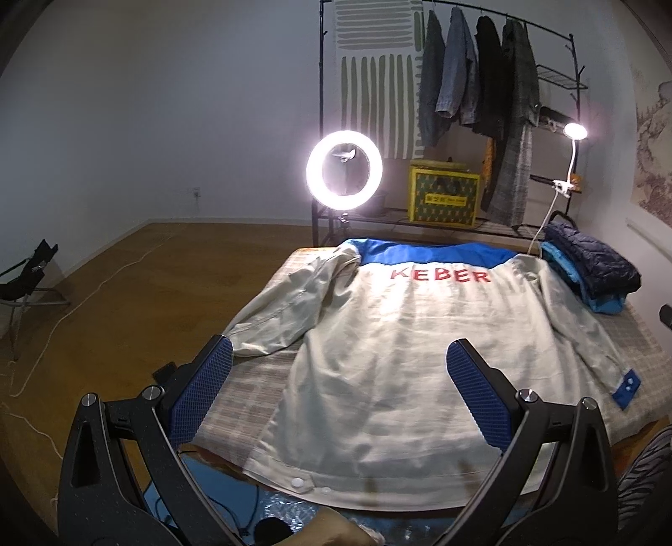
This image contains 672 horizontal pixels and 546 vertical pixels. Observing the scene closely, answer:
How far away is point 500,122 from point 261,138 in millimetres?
1399

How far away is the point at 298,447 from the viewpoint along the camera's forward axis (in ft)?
0.91

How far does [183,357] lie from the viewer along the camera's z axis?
78.8 centimetres

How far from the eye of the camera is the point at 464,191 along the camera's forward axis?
106.5 centimetres

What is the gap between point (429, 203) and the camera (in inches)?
44.64

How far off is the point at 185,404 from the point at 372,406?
0.32m

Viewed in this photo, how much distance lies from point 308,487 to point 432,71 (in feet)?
3.98

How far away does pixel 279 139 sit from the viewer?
1489mm

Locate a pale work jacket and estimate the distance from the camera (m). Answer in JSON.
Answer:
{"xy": [378, 357], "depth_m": 0.409}

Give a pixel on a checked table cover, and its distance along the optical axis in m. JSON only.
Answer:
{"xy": [256, 391], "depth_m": 0.381}

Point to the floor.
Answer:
[105,303]

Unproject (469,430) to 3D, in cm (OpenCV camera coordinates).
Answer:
(18.0, 22.4, 26.5)

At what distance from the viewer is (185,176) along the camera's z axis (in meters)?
1.78

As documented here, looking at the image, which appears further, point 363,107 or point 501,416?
point 363,107

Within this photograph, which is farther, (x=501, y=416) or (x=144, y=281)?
(x=144, y=281)

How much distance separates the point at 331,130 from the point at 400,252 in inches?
31.20

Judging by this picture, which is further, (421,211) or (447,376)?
(421,211)

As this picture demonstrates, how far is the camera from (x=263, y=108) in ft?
4.57

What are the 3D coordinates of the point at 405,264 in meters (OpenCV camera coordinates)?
(0.181, -0.005, 0.666)

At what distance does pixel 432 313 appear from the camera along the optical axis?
495 millimetres
